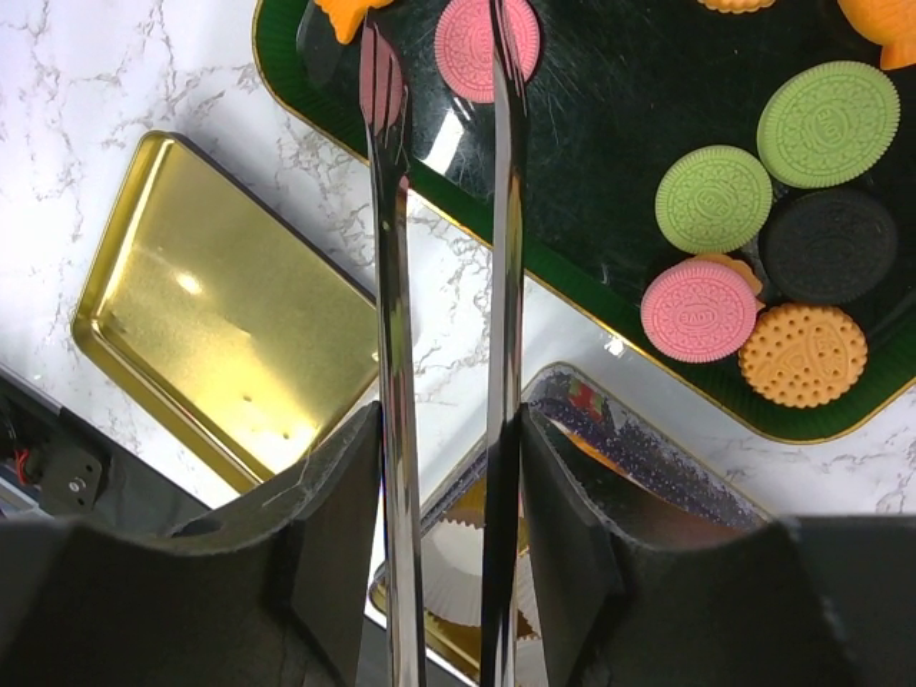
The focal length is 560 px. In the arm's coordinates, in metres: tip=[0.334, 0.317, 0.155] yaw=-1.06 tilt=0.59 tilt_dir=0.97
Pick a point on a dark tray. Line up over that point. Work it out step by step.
Dark tray: at (640, 82)
Going straight down, the gripper lands at: (531, 294)
Offset right in the image ≈ 0.043 m
Offset up in the image ≈ 0.094 m
Image right, in the arm's axes = (cos(yaw), sin(yaw)) = (cos(-1.06), sin(-1.06)) = (0.489, -0.872)
Image up, in the arm's axes = (-sin(yaw), cos(yaw)) = (0.872, 0.489)
Move = offset right · image right + offset up · image up = 0.043 · (0.489, -0.872) + 0.094 · (0.872, 0.489) = (0.103, 0.008) m
Target = tip + move = (0.334, 0.317) + (0.103, 0.008) = (0.437, 0.325) m
Length of the move = √(0.103² + 0.008²) = 0.103 m
Lined up before moving (within 0.02 m)? 0.103 ≥ 0.02, so no
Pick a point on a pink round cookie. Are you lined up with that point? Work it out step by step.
Pink round cookie: at (697, 307)
Going straight down, the gripper lands at: (531, 294)
Offset right in the image ≈ 0.073 m
Offset up in the image ≈ 0.006 m, after correcting for the viewing angle (in raw pixels, the point is below the landing spot)
Image right, in the arm's axes = (cos(yaw), sin(yaw)) = (cos(-1.06), sin(-1.06)) = (0.489, -0.872)
Image up, in the arm's axes = (-sin(yaw), cos(yaw)) = (0.872, 0.489)
Move = offset right · image right + offset up · image up = 0.073 · (0.489, -0.872) + 0.006 · (0.872, 0.489) = (0.041, -0.061) m
Target = tip + move = (0.334, 0.317) + (0.041, -0.061) = (0.375, 0.256) m
Length of the move = √(0.041² + (-0.061)²) = 0.073 m
Lined up (within 0.02 m)? 0.073 ≥ 0.02, so no
